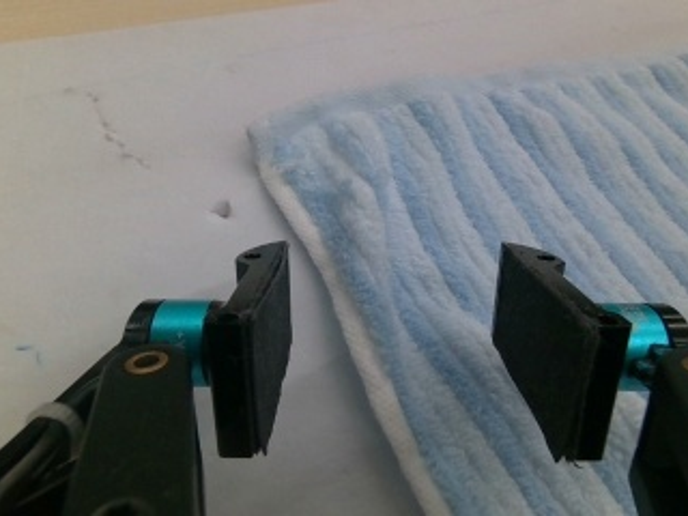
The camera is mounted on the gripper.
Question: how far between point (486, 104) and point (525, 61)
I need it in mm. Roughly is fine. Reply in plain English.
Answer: I'd say 41 mm.

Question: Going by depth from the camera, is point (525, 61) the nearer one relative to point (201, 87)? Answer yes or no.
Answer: No.

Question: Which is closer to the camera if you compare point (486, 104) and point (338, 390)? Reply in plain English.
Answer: The nearer one is point (338, 390).

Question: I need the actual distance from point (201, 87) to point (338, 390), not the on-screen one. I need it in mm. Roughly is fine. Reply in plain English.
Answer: Looks like 115 mm.

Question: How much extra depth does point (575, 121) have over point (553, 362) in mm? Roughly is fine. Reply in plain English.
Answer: Something like 110 mm.

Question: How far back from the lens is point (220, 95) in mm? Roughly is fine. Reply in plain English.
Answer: The depth is 162 mm.

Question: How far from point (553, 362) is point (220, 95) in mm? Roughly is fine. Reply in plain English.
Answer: Somewhere around 137 mm.

